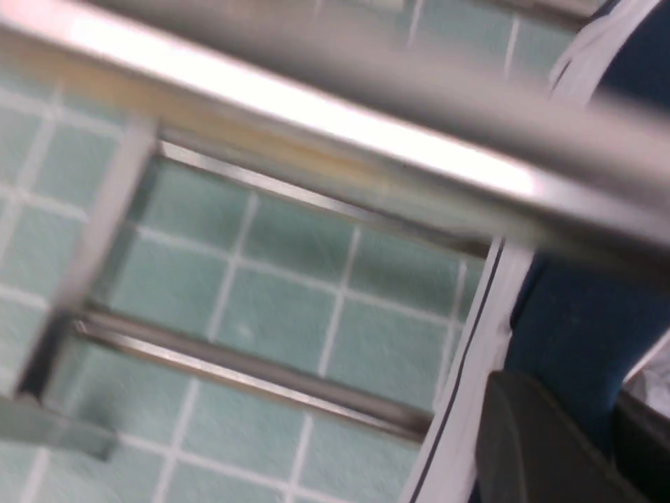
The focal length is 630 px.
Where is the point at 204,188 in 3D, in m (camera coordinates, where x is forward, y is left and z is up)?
(0.280, 0.058, 0.028)

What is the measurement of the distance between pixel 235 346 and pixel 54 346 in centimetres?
9.3

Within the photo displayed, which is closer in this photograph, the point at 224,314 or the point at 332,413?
the point at 332,413

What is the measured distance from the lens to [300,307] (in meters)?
0.268

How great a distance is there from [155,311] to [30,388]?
3.58 inches

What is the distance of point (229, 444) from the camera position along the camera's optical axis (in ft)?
0.807

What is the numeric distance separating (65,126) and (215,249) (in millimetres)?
91

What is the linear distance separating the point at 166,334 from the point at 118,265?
2.8 cm

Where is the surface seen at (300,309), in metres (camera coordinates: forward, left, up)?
(0.267, 0.015, -0.025)

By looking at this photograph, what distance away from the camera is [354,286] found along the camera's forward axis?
273mm

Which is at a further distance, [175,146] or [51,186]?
[51,186]

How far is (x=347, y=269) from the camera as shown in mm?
275

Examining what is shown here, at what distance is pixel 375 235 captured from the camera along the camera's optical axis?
11.11 inches

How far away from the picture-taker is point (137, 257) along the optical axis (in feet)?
0.876

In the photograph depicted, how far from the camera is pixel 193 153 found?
0.209 metres

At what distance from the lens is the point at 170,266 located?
0.877 feet

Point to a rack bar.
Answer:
(298,119)

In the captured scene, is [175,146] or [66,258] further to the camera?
[66,258]
